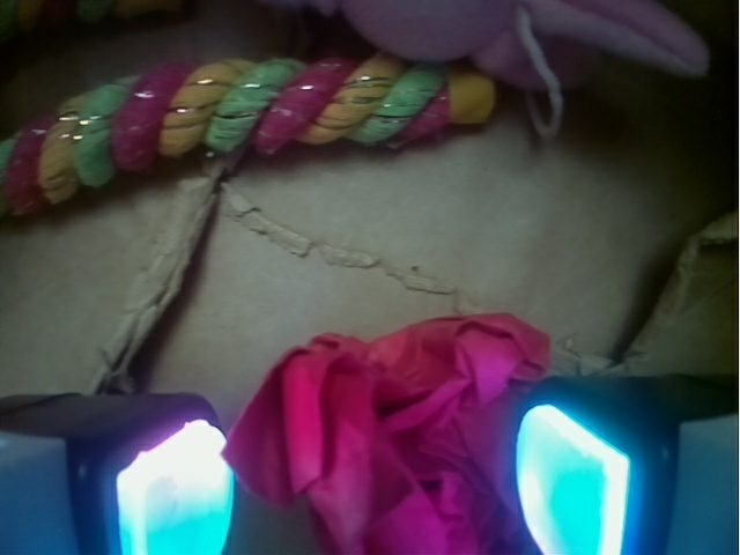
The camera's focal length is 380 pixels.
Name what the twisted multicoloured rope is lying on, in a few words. torn brown cardboard
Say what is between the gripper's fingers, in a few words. crumpled pink paper
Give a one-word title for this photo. Gripper
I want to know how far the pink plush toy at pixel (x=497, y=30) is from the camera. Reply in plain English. 2.4 inches, roughly.
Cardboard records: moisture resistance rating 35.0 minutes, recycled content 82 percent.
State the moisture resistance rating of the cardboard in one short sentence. The cardboard's moisture resistance rating is 35.0 minutes.
